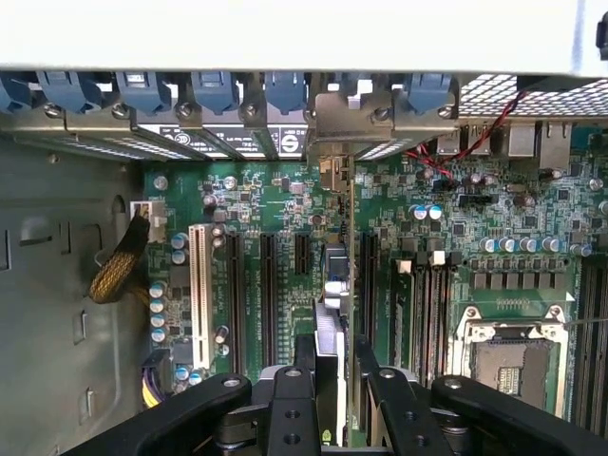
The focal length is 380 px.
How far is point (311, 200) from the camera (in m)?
0.228
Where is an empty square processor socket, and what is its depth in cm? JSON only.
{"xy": [508, 356], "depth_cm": 23.9}
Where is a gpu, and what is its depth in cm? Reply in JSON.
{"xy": [339, 285], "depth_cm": 14.6}
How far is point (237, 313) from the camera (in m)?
0.231
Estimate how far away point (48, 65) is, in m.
0.073
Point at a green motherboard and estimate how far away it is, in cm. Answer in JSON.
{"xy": [446, 204], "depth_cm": 23.1}
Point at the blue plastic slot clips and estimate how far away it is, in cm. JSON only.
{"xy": [214, 91], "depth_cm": 10.3}
